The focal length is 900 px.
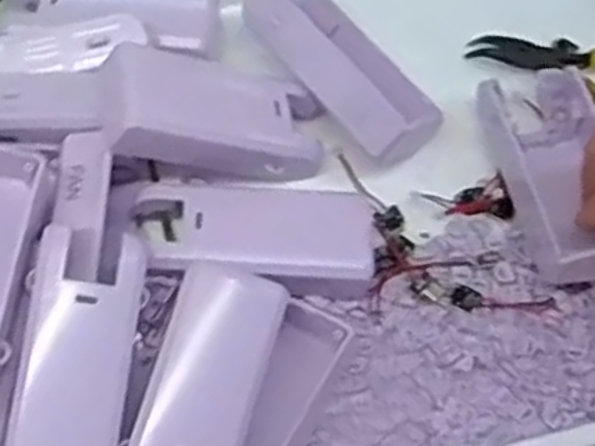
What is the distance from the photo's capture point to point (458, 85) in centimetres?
47.6

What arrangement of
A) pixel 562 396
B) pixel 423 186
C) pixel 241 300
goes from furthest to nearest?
pixel 423 186 → pixel 562 396 → pixel 241 300

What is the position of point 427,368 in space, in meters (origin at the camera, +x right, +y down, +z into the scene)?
(0.057, 0.065, 0.407)

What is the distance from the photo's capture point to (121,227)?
1.376 ft

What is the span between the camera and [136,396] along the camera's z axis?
1.178 ft

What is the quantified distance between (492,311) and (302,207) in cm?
9.8

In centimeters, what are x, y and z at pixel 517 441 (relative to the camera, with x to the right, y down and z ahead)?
(9.4, 9.4, 39.7)

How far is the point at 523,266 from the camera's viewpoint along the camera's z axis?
1.405 ft

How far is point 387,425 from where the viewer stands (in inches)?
15.57

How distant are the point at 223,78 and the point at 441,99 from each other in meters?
0.123

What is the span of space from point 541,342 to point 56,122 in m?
0.238

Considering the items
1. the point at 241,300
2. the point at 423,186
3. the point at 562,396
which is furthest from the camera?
the point at 423,186

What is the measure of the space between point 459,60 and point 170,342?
0.222 m

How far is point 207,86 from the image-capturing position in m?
0.410

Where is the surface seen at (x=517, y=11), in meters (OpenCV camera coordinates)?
(0.113, -0.109, 0.496)

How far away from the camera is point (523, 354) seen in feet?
1.355

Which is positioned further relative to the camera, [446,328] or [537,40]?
[537,40]

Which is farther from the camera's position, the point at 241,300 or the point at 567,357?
the point at 567,357

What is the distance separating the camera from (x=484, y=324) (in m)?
0.416

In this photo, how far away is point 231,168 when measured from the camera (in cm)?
42.1

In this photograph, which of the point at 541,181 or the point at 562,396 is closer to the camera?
the point at 562,396

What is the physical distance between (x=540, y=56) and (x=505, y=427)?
19.0 centimetres

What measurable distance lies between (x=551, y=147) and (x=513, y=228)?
0.151ft
